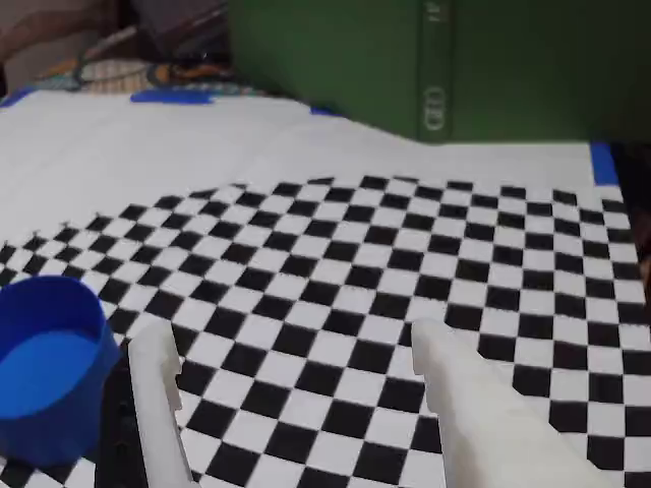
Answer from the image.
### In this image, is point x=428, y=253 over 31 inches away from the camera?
No.

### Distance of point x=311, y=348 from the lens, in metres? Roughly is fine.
0.28 metres from the camera.

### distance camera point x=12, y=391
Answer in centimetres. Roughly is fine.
Close to 23 centimetres.

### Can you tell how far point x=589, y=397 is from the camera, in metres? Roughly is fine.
Approximately 0.24 metres.

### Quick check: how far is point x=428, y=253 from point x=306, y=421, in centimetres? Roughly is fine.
About 14 centimetres, straight-line.

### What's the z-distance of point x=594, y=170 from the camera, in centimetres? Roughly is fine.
About 43 centimetres.

